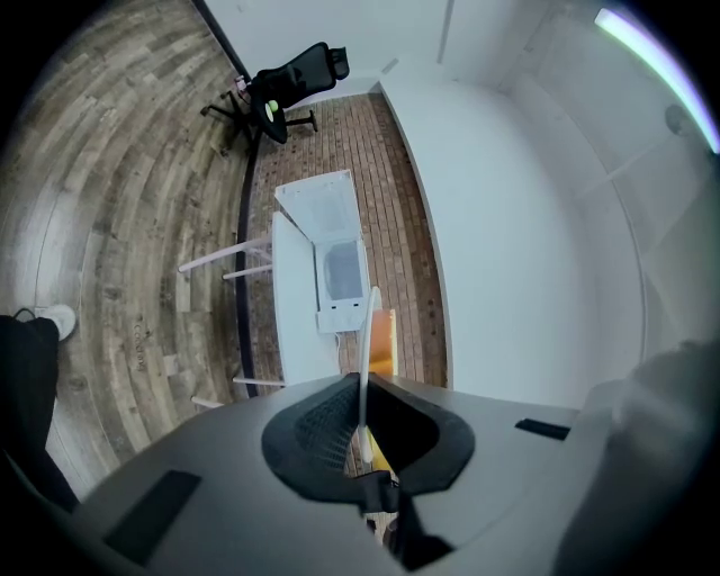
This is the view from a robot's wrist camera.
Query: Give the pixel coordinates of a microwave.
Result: <336, 264>
